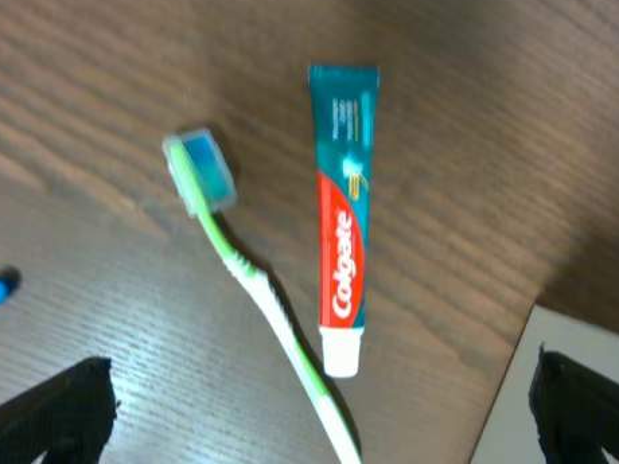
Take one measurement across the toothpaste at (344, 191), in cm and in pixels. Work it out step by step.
Real size ≈ 14.7 cm
Edge pixels: (344, 67), (344, 377)
Size in the image = 377 - 67 = 310 px
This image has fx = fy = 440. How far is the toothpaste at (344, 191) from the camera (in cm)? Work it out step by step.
Depth = focal length × real size / size in the image = 440 × 14.7 / 310 = 20.9 cm
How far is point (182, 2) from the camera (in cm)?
20.3
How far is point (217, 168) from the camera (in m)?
0.198
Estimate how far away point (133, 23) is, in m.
0.200
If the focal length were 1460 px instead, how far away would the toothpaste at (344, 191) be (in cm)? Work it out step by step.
Depth = focal length × real size / size in the image = 1460 × 14.7 / 310 = 69.2 cm
